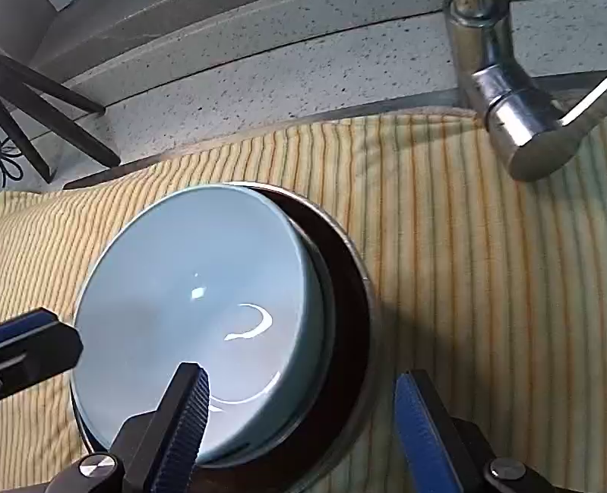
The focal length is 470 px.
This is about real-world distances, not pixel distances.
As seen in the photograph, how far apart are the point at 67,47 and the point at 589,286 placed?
1.638 feet

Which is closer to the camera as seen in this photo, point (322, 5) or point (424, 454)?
point (424, 454)

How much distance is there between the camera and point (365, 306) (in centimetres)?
16.1

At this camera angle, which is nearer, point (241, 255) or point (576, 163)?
point (241, 255)

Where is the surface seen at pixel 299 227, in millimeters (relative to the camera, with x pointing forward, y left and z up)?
(177, 1, 7)

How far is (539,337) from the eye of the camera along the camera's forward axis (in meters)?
0.195

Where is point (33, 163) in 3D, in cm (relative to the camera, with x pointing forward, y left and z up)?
(43.2, 28.5, 8.9)

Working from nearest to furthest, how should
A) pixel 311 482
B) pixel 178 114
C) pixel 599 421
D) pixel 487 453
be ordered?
pixel 487 453, pixel 311 482, pixel 599 421, pixel 178 114

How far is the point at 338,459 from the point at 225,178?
214 mm

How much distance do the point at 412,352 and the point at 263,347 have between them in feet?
0.282

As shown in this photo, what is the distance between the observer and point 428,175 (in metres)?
0.253

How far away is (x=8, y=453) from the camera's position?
0.954 feet

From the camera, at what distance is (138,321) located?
187 mm

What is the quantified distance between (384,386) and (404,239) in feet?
0.252

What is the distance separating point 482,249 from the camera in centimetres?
22.3

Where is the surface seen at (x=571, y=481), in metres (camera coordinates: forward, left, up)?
(0.163, -0.120, -0.104)

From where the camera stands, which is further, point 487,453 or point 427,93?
point 427,93

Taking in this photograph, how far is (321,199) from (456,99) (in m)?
0.127

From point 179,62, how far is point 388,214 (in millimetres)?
287

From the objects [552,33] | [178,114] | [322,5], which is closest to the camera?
[552,33]

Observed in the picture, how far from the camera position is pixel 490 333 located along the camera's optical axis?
206 mm

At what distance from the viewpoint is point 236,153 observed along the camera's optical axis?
1.059ft

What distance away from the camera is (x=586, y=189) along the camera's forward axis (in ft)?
0.698
